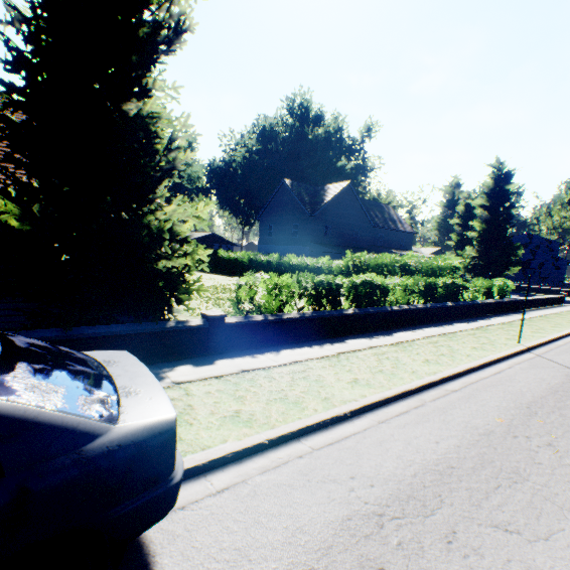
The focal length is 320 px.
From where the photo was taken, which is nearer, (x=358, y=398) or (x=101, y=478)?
(x=101, y=478)

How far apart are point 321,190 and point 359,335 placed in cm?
3253

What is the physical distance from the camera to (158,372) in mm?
5833

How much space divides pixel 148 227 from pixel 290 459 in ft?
18.4

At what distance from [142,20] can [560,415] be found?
10.4 meters

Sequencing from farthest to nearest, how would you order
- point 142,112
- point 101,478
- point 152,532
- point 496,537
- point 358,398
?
point 142,112
point 358,398
point 496,537
point 152,532
point 101,478

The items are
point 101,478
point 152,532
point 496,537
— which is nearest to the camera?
point 101,478

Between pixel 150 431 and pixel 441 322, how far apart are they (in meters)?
13.4

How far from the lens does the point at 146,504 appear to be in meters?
2.17

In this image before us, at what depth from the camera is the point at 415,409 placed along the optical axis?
5397 millimetres

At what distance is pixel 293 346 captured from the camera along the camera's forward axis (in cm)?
815

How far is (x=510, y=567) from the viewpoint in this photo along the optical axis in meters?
2.60

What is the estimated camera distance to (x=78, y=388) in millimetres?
2265

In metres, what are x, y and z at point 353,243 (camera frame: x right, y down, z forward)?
(8.45, -5.10, 39.98)

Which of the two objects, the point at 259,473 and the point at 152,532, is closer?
the point at 152,532

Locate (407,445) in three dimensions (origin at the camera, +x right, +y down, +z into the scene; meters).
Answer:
(1.64, 2.15, 4.28)

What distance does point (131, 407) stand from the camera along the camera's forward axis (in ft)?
7.79

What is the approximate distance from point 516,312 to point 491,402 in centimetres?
1566

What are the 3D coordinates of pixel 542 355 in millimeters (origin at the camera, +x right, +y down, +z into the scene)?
(7603, 2109, 9618)

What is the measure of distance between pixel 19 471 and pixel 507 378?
8685 mm

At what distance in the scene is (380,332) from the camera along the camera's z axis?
10572 mm

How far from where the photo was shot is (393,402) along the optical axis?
5.61 metres

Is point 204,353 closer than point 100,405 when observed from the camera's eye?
No
